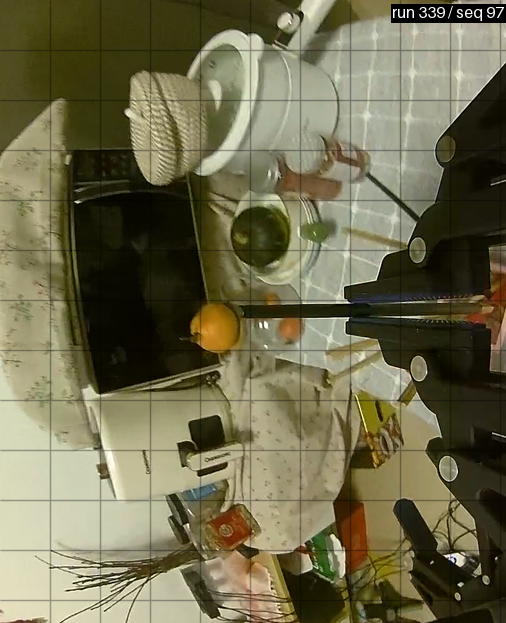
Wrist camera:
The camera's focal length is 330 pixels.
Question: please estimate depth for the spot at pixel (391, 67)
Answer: 13.1 inches

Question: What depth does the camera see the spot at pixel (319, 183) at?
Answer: 16.7 inches

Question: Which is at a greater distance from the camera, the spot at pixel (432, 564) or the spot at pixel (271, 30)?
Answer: The spot at pixel (271, 30)

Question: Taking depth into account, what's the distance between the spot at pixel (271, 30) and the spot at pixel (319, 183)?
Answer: 12.0 inches

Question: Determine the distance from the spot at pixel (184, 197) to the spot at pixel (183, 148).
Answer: 8.3 inches

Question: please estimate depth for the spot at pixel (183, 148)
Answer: 15.4 inches

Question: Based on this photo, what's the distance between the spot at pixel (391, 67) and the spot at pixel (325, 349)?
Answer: 18.3 inches

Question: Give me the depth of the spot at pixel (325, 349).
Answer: 21.3 inches

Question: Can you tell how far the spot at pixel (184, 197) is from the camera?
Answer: 23.5 inches

